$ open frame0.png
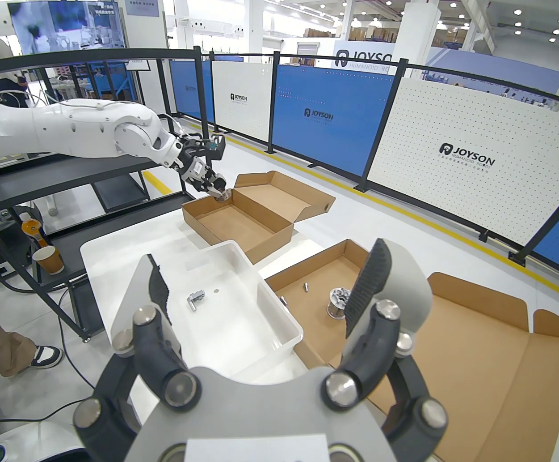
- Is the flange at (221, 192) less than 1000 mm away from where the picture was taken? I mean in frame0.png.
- Yes
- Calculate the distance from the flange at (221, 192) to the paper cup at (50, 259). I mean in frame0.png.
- About 670 mm
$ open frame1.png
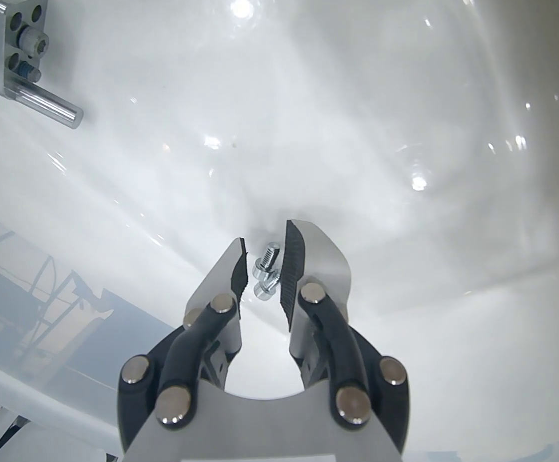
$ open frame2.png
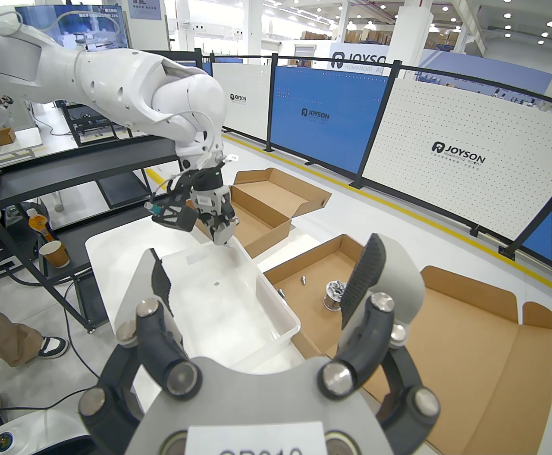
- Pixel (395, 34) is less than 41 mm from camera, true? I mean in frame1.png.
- No
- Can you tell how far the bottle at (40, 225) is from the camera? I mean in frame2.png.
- About 729 mm
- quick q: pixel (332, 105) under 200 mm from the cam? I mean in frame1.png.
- Yes
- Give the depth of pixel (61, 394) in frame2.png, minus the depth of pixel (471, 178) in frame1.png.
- 614 mm
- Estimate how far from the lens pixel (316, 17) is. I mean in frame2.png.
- About 3759 mm
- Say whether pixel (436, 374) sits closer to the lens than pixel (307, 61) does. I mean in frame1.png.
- No
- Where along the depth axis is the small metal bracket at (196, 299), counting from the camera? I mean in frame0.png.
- About 490 mm
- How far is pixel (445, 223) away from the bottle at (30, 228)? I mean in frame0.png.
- About 2555 mm
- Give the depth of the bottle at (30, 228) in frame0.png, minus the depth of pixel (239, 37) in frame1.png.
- 598 mm
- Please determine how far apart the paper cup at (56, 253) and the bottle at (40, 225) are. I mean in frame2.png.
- About 127 mm
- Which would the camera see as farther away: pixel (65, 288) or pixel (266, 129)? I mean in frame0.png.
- Pixel (266, 129)
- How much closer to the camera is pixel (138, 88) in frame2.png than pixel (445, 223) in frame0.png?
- 1550 mm
